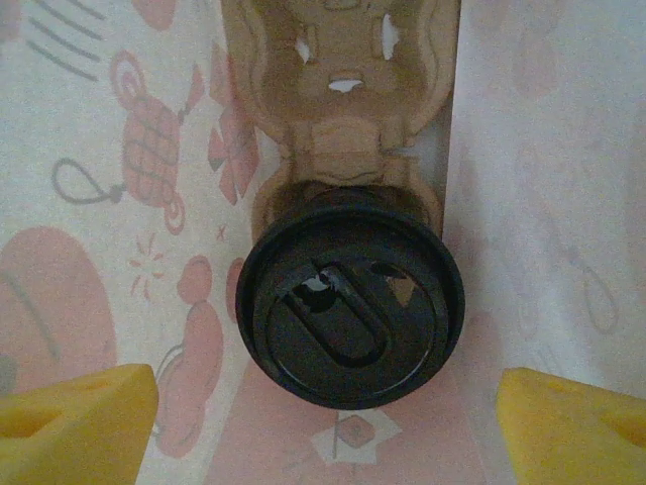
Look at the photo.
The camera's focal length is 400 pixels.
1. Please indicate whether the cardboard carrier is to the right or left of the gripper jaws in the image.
right
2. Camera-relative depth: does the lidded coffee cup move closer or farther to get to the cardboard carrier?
farther
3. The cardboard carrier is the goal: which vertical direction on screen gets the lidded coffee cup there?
up
